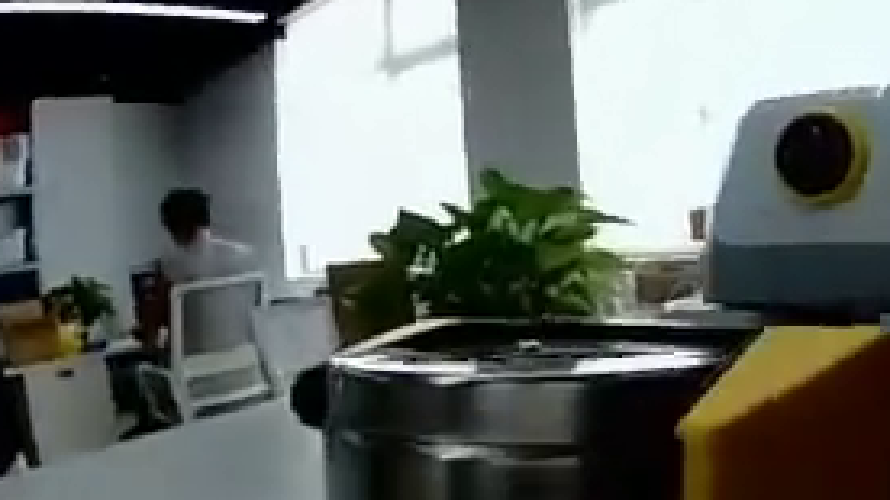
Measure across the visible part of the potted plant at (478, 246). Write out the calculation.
Real size ≈ 33.8 cm
Edges: (378, 253), (594, 240)
Size in pixels = √((594 - 378)² + (253 - 240)²) = 216 px
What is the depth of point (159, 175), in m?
4.611
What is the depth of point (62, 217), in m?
3.965
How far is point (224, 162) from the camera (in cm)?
448.6
